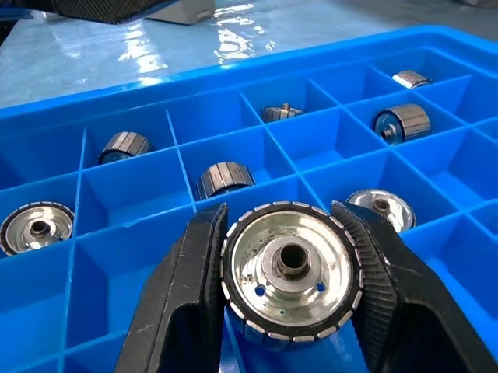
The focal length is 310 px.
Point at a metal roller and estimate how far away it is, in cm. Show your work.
Location: (226, 176)
Opposite edges: (197, 185), (249, 170)
Size in the image = √((249 − 197)² + (185 − 170)²) = 54 px
Real size ≈ 2.9 cm
Depth = focal length × real size ÷ size in the image = 310 × 2.9 ÷ 54 = 16.6 cm
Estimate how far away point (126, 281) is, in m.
0.15
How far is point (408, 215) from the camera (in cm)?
14.1
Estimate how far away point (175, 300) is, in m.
0.06
